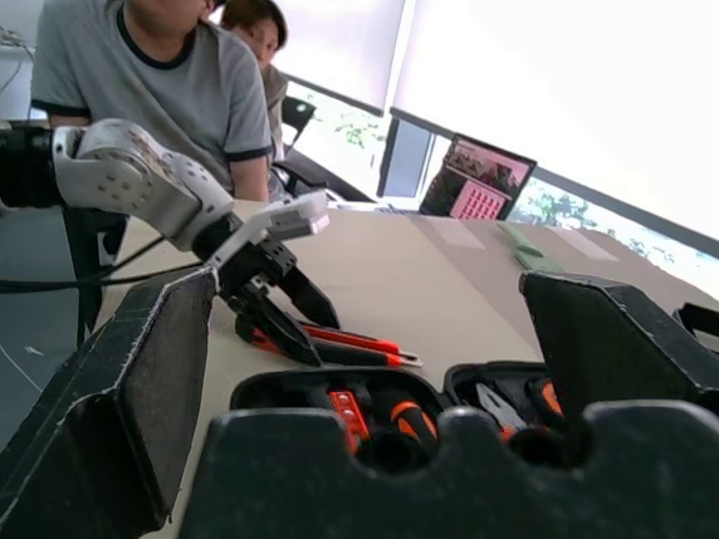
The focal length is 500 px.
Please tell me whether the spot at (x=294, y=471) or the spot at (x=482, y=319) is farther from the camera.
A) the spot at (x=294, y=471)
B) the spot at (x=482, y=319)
B)
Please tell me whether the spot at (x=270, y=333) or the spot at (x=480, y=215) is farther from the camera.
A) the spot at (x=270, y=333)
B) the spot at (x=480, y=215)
B)
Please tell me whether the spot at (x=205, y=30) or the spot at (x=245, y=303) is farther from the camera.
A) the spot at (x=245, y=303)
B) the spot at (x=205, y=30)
B)
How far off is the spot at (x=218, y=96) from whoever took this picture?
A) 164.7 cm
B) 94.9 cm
B)
